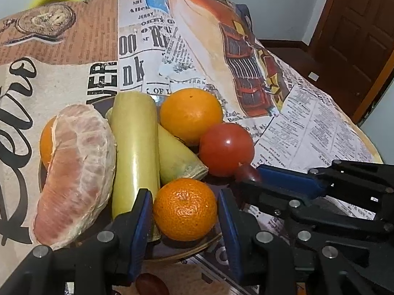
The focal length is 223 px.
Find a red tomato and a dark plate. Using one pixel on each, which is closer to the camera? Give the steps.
Red tomato: pixel (225, 149), depth ~ 17.4 cm
Dark plate: pixel (186, 254), depth ~ 13.6 cm
Comparison: 13.6 < 17.4
Answer: dark plate
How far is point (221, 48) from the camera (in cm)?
35.4
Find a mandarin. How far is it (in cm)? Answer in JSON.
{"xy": [184, 210], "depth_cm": 11.2}
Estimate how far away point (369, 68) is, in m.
1.320
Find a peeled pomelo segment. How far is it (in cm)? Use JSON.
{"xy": [77, 175], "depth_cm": 12.4}
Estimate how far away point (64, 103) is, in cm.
25.3
